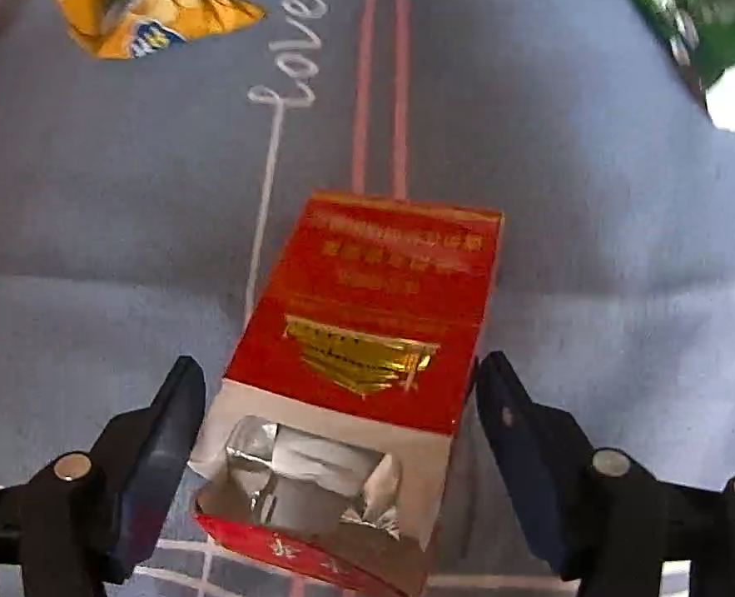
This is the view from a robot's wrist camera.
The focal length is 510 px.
<question>Out of the spot at (x=43, y=460) and the spot at (x=352, y=380), which is closer in?</question>
<answer>The spot at (x=352, y=380)</answer>
<question>Checking: how far is the spot at (x=489, y=348) from the spot at (x=684, y=435)?</question>
<answer>Roughly 2.8 inches</answer>
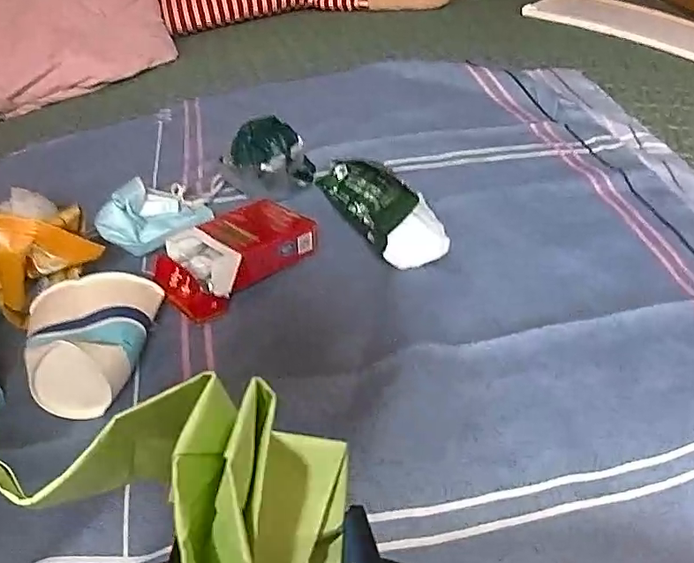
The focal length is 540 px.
<question>Out of the spot at (x=82, y=421) and the spot at (x=379, y=186), which is closer in?</question>
<answer>The spot at (x=82, y=421)</answer>
<question>Checking: how far is the spot at (x=563, y=57) from the spot at (x=116, y=128)?</question>
<answer>Roughly 24.7 inches</answer>
